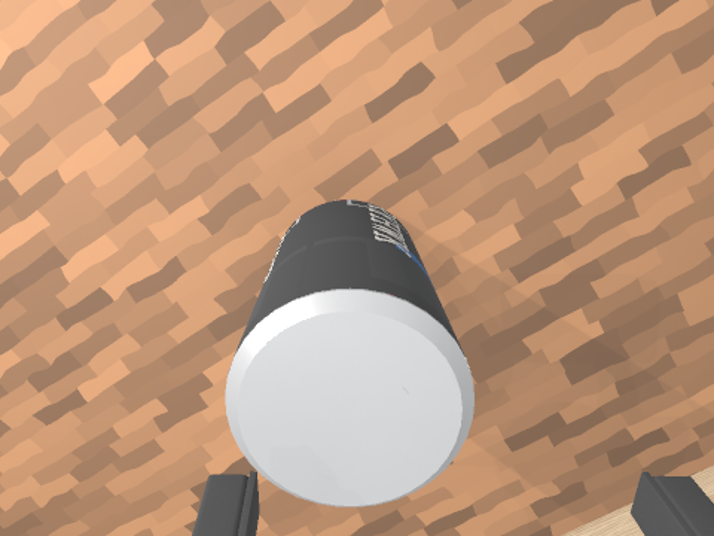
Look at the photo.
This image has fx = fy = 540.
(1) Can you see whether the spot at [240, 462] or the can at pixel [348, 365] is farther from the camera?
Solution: The spot at [240, 462]
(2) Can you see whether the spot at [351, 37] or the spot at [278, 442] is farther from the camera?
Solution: The spot at [351, 37]
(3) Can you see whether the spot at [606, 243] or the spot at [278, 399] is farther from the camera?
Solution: The spot at [606, 243]
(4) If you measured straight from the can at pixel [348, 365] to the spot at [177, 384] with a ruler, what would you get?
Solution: 6.6in
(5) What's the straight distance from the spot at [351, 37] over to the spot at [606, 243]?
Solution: 5.8in
